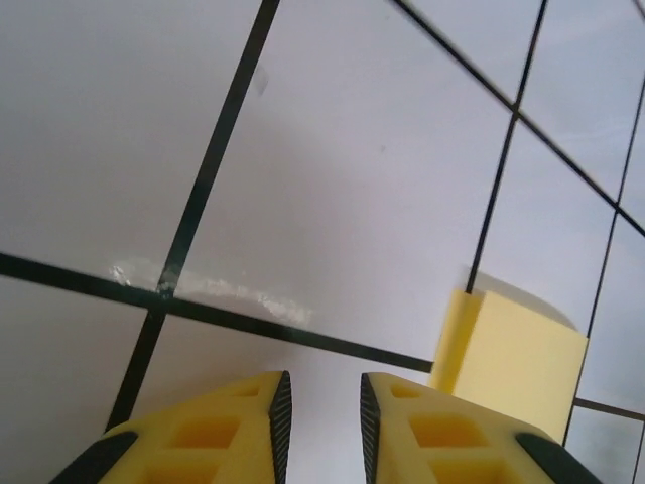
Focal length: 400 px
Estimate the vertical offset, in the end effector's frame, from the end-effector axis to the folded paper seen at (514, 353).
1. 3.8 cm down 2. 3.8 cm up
1
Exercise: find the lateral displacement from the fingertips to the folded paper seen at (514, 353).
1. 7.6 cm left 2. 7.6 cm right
2
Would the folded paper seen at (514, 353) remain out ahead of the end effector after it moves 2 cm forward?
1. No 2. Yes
2
